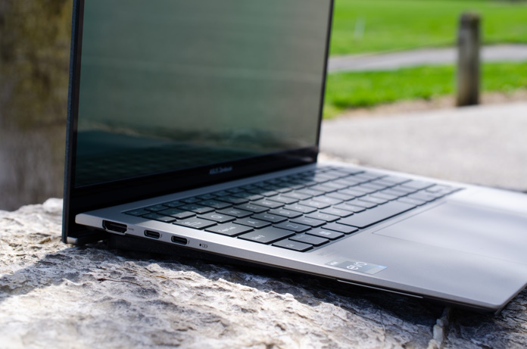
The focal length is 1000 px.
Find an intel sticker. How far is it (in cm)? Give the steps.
Location: (357, 266)
Edge pixels: (326, 263), (385, 268)
Apparent size = √((385 − 326)² + (268 − 263)²) = 59 px
Physical size ≈ 2.7 cm
Depth = focal length × physical size / apparent size = 1000 × 2.7 / 59 = 45.8 cm
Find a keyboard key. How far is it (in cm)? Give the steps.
Location: (376, 214)
Edge pixels: (339, 222), (413, 205)
Apparent size = √((413 − 339)² + (222 − 205)²) = 76 px
Physical size ≈ 4.1 cm
Depth = focal length × physical size / apparent size = 1000 × 4.1 / 76 = 53.9 cm
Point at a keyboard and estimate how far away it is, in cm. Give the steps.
Location: (299, 207)
Edge pixels: (124, 212), (460, 189)
Apparent size = √((460 − 124)² + (212 − 189)²) = 337 px
Physical size ≈ 18.4 cm
Depth = focal length × physical size / apparent size = 1000 × 18.4 / 337 = 54.6 cm
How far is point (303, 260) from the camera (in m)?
0.458
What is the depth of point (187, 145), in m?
0.587
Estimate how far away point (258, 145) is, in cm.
64.3
